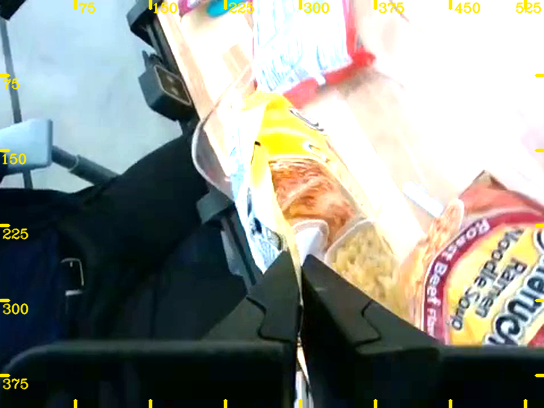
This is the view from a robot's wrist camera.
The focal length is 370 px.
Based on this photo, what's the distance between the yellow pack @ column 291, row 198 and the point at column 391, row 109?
Close to 0.239 m.
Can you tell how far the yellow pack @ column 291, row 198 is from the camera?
Its depth is about 0.117 m.
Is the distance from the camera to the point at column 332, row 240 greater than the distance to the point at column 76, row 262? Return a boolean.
False
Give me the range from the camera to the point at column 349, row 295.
It's 0.076 m away.
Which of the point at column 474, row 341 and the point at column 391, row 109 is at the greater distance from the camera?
The point at column 391, row 109 lies farther out.
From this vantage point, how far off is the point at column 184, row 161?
0.760 m, roughly.
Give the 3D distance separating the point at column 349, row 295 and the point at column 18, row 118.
Close to 2.686 m.
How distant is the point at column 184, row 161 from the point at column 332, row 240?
0.674 m
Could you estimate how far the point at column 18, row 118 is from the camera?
That's 2.196 m.
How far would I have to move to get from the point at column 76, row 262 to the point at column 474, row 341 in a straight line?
Estimated: 0.680 m.
